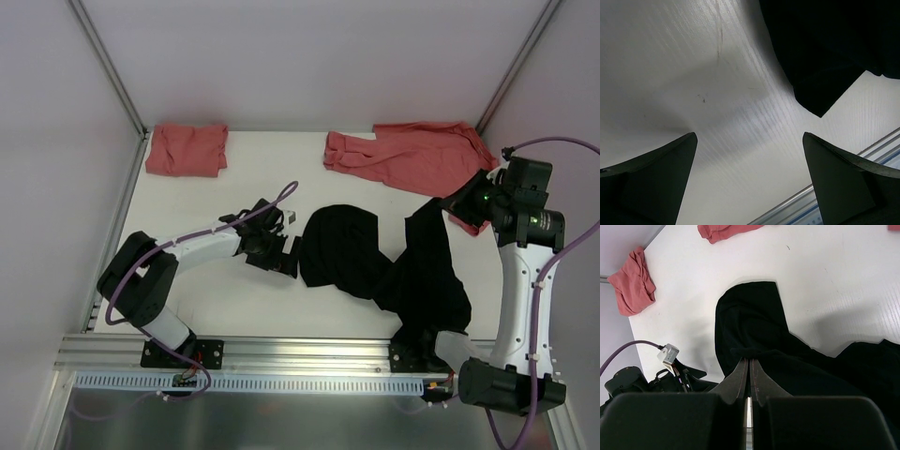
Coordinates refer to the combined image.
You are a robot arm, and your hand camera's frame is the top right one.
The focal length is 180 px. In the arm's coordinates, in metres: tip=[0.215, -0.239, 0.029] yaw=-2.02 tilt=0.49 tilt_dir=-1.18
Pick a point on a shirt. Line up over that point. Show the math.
Shirt: at (825, 51)
Going straight down, the gripper lands at: (741, 123)
Gap right in the picture ≈ 0.064 m
Gap up in the picture ≈ 0.061 m
Picture right, in the arm's axes = (cos(yaw), sin(yaw)) = (cos(-2.02), sin(-2.02)) = (-0.434, -0.901)
Picture up, in the arm's axes = (-sin(yaw), cos(yaw)) = (0.901, -0.434)
Move = gap right × picture right + gap up × picture up = 0.064 × (-0.434, -0.901) + 0.061 × (0.901, -0.434) = (0.027, -0.084) m
New position = tip + move = (0.215, -0.239) + (0.027, -0.084) = (0.242, -0.323) m
Length of the move = √(0.027² + (-0.084)²) = 0.088 m
Already lined up (within 0.02 m)? 0.088 ≥ 0.02, so no
